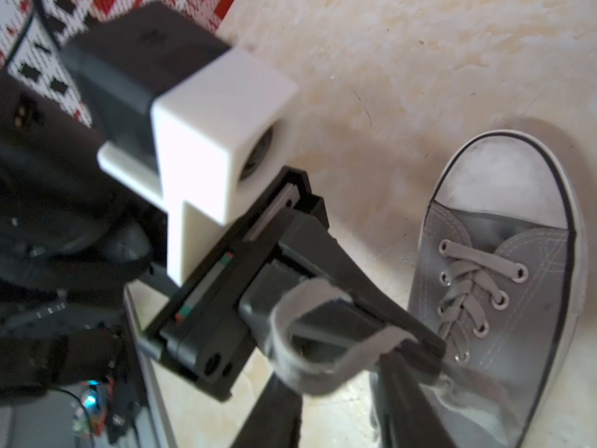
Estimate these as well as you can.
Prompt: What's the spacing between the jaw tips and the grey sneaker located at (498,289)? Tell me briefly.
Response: Something like 10.3 centimeters.

